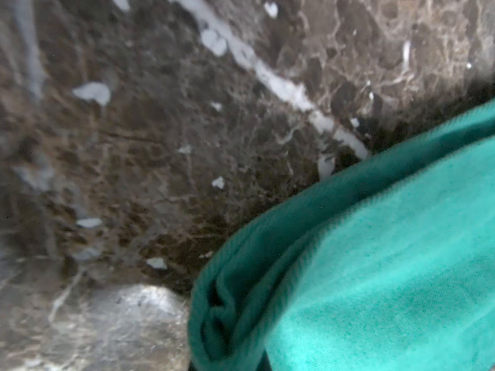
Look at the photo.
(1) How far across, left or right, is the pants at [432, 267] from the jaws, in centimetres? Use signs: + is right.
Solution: 10.3
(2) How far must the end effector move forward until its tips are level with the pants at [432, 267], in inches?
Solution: 2.2
